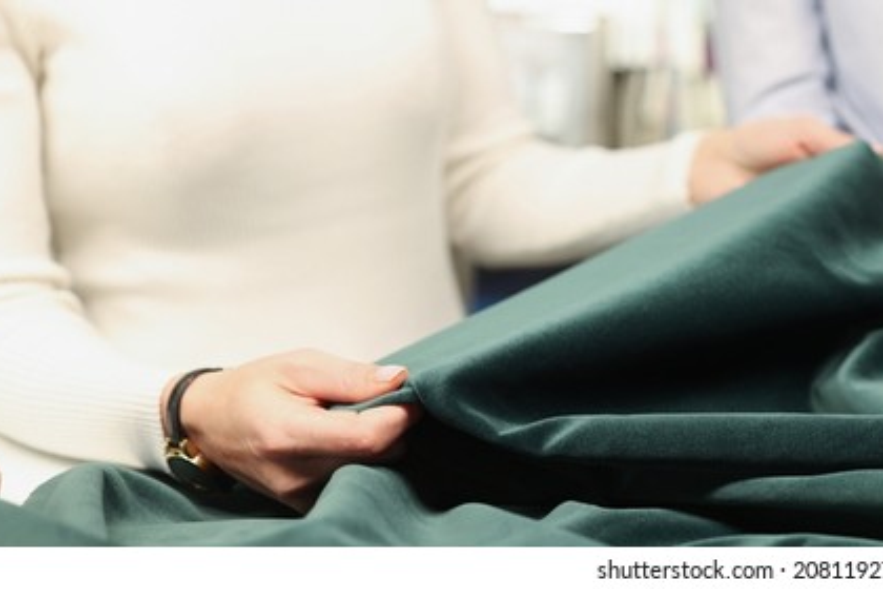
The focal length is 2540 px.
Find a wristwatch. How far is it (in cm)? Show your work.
Location: (186, 449)
Edge pixels: (177, 379), (200, 491)
Size in pixels = √((200 - 177)² + (491 - 379)²) = 114 px
Physical size ≈ 5.5 cm
Depth = focal length × physical size / size in pixels = 2540 × 5.5 / 114 = 122.5 cm
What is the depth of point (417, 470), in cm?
119.0
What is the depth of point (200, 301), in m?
1.480
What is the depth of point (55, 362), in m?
1.279
